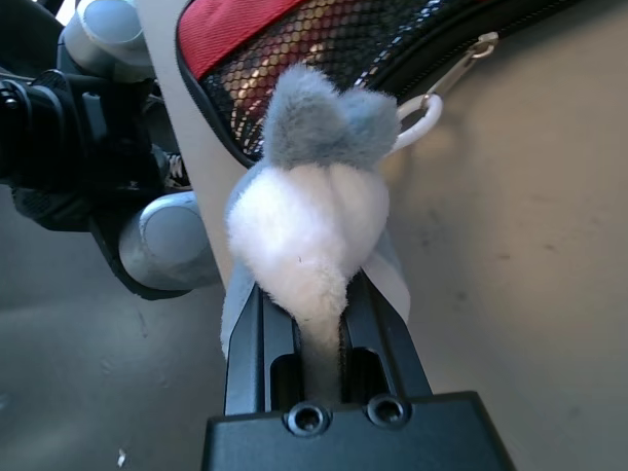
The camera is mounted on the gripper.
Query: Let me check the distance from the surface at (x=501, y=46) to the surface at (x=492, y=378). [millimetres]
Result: 139 mm
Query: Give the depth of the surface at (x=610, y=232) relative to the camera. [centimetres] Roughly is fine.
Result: 15 cm
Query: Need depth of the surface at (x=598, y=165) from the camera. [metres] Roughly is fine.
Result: 0.15 m
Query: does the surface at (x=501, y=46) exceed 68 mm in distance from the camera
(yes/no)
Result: yes
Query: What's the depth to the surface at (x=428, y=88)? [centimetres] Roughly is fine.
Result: 18 cm
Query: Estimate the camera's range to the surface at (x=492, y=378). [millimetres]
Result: 174 mm
